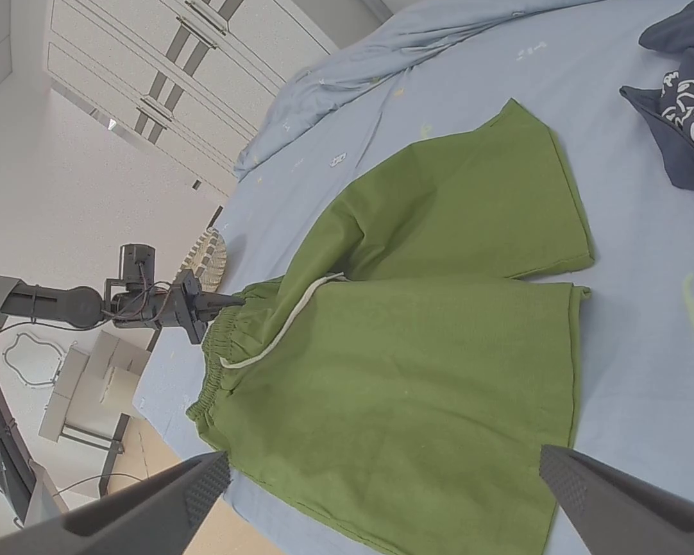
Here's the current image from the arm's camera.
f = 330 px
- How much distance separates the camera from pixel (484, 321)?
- 230 mm
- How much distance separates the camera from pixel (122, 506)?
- 53 mm
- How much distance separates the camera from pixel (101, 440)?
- 2465 mm
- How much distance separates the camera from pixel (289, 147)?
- 1047 mm
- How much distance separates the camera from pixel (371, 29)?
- 1408 mm
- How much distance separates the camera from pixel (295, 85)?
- 1246 mm
